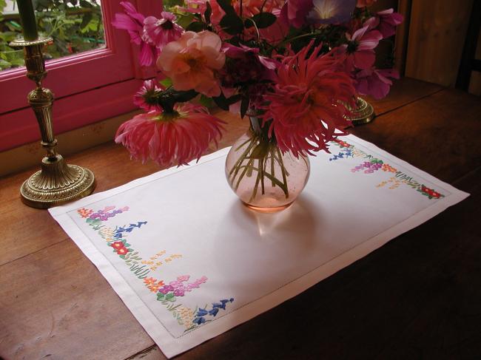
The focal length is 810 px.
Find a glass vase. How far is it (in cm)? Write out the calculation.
Position in the image: (265, 171)
Endpoints: (237, 140), (291, 202)
Size in the image = √((291 − 237)² + (202 − 140)²) = 82 px
Real size ≈ 11.7 cm
Distance from the camera = focal length × real size ÷ size in the image = 810 × 11.7 ÷ 82 = 115.6 cm
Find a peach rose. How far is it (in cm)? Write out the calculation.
Position in the image: (194, 62)
Endpoints: (166, 45), (219, 83)
Size in the image = √((219 − 166)² + (83 − 45)²) = 65 px
Real size ≈ 7.4 cm
Distance from the camera = focal length × real size ÷ size in the image = 810 × 7.4 ÷ 65 = 92.2 cm
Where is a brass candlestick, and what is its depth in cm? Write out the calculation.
Position in the image: (52, 163)
Endpoints: (32, 41), (60, 203)
Size in the image = √((60 − 32)² + (203 − 41)²) = 164 px
Real size ≈ 25.4 cm
Distance from the camera = focal length × real size ÷ size in the image = 810 × 25.4 ÷ 164 = 125.5 cm
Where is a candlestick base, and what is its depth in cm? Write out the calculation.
Position in the image: (57, 183)
Endpoints: (20, 193), (93, 175)
Size in the image = √((93 − 20)² + (193 − 175)²) = 75 px
Real size ≈ 11.7 cm
Distance from the camera = focal length × real size ÷ size in the image = 810 × 11.7 ÷ 75 = 126.4 cm
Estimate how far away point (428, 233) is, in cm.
114.9
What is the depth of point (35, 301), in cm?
104.5
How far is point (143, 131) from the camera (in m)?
0.981
